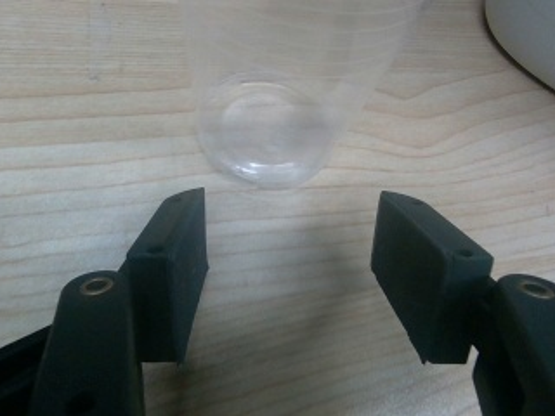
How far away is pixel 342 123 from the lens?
0.146 m

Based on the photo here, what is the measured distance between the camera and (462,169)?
0.476ft

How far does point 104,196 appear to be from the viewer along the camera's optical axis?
0.115 metres

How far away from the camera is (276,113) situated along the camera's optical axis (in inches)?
5.58

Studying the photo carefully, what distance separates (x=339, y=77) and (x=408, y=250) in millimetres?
97

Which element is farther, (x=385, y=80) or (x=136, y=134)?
(x=385, y=80)

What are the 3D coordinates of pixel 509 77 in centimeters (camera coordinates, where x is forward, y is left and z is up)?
(17.6, -10.5, 6.0)

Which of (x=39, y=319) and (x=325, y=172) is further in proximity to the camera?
(x=325, y=172)

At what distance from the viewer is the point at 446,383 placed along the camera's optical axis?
106 millimetres

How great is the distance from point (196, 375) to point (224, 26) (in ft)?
0.452

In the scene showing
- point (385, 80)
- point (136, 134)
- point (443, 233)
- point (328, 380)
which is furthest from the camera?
point (385, 80)

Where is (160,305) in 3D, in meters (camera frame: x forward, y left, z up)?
(0.068, 0.022, -0.018)

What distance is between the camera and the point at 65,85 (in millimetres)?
132

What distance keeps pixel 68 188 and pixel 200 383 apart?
71 millimetres

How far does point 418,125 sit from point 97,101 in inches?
4.81

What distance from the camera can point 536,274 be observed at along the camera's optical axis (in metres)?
0.128

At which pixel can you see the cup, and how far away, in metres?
(271,122), 0.140 metres

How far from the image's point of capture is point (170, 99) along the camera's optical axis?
0.137m
